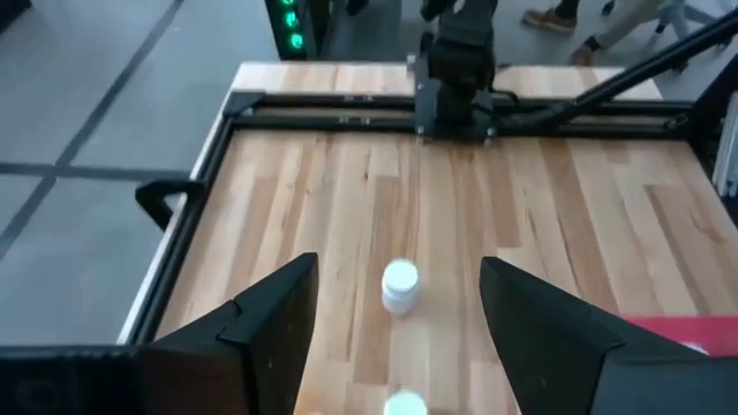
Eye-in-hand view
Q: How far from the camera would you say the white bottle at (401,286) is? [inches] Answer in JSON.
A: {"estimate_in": 15.2}
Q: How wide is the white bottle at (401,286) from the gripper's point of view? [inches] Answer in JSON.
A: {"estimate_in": 1.5}
